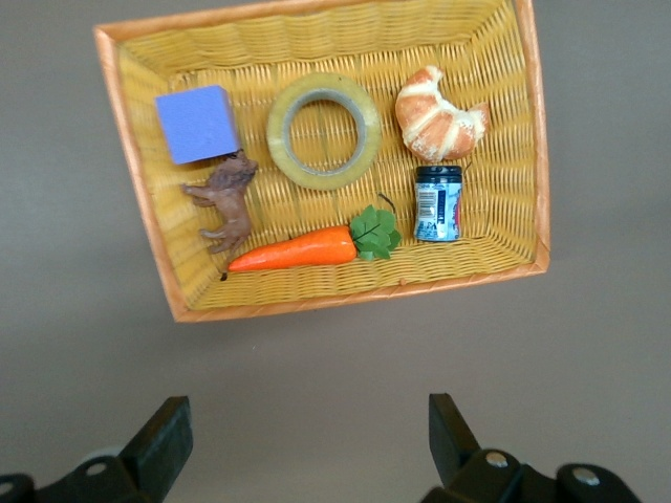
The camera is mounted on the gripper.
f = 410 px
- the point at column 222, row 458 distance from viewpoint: 51.3 centimetres
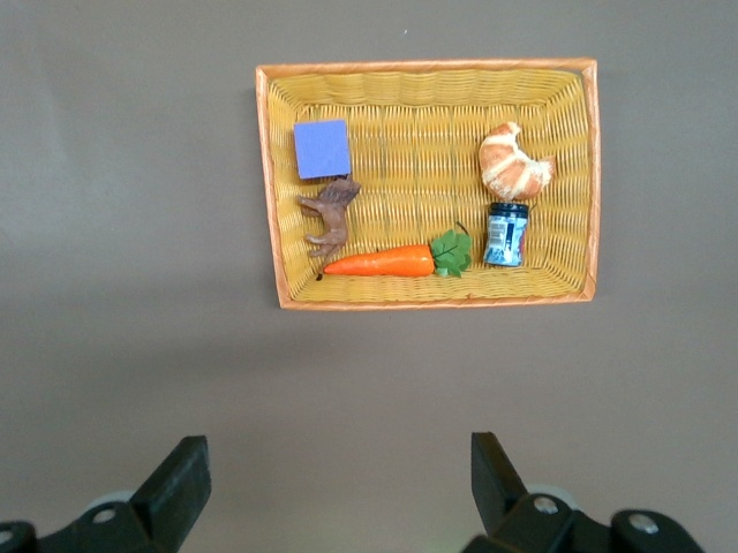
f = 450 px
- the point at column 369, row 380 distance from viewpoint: 62.5 centimetres
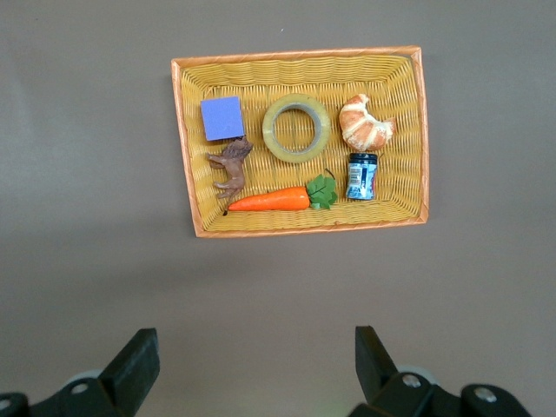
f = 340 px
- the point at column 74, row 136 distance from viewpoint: 57.9 centimetres
